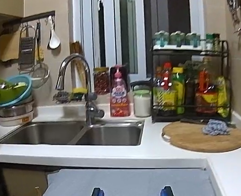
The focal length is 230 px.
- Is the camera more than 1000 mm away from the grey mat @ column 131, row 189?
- No
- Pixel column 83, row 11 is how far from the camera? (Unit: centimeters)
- 136.8 cm
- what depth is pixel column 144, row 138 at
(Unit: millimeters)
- 896 mm
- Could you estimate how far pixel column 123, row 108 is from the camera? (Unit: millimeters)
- 1234 mm
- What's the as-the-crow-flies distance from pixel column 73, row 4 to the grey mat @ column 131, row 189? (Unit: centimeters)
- 114.9 cm
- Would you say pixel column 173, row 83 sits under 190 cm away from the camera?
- Yes
